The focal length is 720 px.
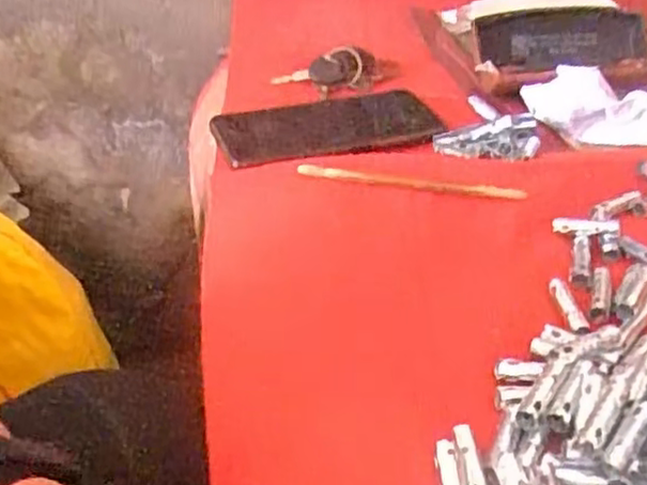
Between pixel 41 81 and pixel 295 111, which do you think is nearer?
pixel 295 111

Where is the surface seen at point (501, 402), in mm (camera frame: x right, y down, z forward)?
(84, 75, 340)

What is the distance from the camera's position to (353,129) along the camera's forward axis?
579mm

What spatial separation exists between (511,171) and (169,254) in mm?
512

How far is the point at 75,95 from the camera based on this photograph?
76.2 centimetres

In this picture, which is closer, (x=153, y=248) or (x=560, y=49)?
(x=560, y=49)

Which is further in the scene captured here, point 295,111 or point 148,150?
point 148,150

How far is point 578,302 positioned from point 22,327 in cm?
36.1

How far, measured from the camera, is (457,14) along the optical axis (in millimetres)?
711

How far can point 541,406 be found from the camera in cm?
32.0

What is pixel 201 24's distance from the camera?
2.400 feet

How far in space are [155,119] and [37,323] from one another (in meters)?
0.333

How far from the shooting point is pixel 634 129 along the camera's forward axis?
52.1 centimetres

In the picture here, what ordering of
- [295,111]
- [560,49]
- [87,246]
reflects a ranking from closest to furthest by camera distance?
[295,111]
[560,49]
[87,246]

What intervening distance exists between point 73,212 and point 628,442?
69.0 centimetres

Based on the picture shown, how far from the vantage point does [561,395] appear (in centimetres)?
32.4

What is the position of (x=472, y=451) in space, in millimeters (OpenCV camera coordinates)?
(63, 88, 305)

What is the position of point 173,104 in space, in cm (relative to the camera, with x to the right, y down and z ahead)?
(-15.8, -14.7, 76.5)

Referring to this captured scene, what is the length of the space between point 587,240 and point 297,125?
0.257m

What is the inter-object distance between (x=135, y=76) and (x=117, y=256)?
0.228 m

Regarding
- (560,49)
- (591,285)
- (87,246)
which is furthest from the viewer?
(87,246)

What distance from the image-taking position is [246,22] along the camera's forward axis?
727mm

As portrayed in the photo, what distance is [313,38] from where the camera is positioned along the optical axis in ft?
2.383
